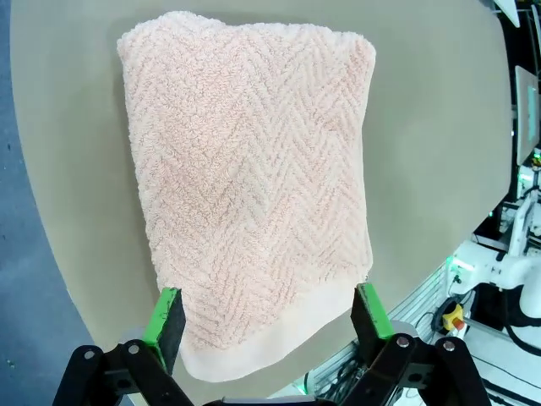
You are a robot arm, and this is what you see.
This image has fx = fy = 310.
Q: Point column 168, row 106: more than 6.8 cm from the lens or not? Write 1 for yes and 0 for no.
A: 1
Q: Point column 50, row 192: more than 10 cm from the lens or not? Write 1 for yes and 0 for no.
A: 1
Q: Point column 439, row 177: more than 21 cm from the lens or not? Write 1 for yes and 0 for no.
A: 1
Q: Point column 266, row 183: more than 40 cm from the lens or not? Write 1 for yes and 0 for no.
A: 0
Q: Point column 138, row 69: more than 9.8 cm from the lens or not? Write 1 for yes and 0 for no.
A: 1
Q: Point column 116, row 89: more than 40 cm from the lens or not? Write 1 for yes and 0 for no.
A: 0
